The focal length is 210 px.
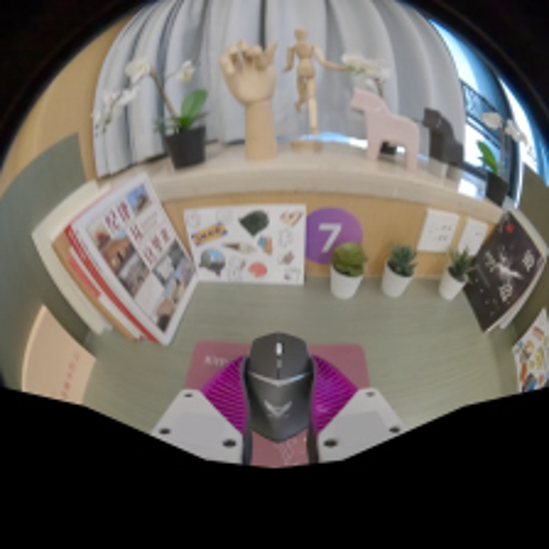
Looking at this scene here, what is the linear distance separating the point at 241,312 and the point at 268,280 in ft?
0.276

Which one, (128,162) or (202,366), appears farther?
(128,162)

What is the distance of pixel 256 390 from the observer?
11.6 centimetres

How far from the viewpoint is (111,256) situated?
224 mm

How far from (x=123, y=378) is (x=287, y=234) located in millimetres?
383

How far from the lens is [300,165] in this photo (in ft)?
0.950

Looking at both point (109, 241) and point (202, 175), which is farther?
point (202, 175)

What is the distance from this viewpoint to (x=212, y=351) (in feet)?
1.007

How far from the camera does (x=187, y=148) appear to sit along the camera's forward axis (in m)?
0.317

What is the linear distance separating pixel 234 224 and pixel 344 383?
30.8 centimetres

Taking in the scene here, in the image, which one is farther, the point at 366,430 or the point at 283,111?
the point at 283,111

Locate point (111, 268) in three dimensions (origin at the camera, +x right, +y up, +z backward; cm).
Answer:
(-21.7, 0.7, -22.2)

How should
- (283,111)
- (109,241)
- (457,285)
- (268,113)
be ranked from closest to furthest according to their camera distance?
1. (109,241)
2. (268,113)
3. (457,285)
4. (283,111)

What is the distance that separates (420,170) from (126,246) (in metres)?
0.557

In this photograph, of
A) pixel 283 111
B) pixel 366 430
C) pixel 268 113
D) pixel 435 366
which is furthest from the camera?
pixel 283 111

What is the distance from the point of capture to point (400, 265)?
0.333 meters

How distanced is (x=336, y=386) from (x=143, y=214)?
347 millimetres

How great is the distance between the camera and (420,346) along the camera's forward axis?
28.2cm

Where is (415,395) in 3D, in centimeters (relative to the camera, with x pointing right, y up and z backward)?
(20.6, -17.9, -22.2)

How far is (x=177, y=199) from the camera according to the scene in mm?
333

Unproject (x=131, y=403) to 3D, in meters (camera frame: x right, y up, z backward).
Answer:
(-0.228, -0.205, -0.230)

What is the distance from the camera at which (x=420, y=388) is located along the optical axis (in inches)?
8.99

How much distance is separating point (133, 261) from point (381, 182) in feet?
1.291
